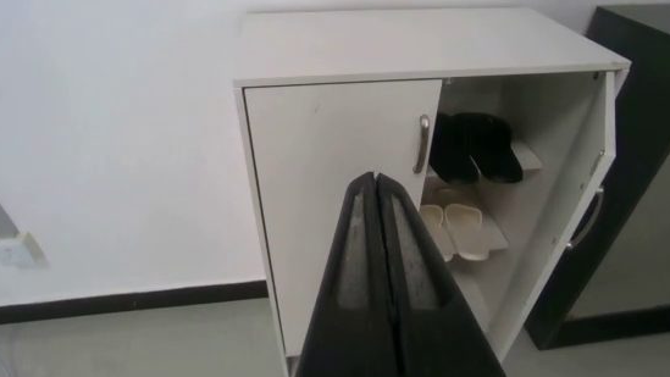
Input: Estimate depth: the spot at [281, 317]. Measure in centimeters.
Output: 70.9 cm.
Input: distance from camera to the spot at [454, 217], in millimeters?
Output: 842 mm.
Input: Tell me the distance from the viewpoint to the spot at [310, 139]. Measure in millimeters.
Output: 491 mm.
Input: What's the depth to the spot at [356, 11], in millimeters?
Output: 661 mm.
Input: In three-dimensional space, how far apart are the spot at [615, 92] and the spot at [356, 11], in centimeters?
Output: 39.7 cm.
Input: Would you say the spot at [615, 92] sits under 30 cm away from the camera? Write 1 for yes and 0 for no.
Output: 0
